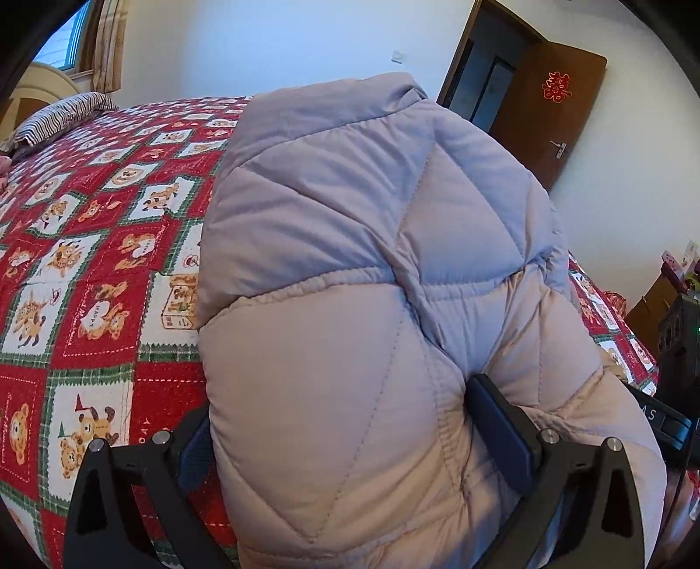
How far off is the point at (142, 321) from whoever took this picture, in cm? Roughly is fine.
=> roughly 13 centimeters
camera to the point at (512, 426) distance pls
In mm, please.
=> roughly 67 millimeters
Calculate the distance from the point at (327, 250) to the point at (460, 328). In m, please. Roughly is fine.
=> roughly 0.06 meters
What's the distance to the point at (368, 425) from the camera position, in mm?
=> roughly 76 millimeters
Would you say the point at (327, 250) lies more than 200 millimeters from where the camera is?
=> no
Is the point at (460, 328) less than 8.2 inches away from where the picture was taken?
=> yes
